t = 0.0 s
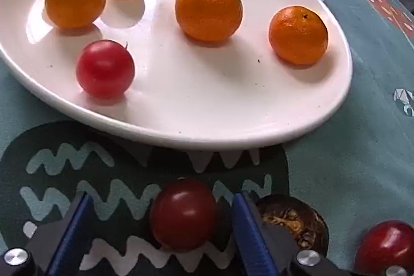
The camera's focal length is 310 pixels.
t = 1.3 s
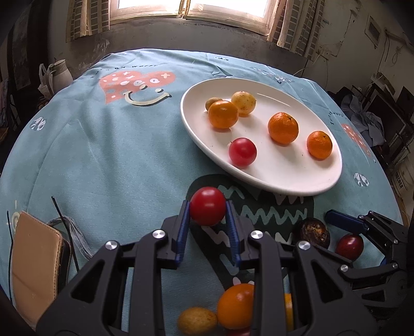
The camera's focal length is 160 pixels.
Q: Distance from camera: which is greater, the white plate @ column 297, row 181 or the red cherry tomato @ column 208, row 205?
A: The white plate, I'd say.
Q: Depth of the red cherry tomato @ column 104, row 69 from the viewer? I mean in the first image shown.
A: It's about 14.6 centimetres away.
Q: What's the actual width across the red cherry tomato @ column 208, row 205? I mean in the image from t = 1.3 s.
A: Maybe 2.7 centimetres.
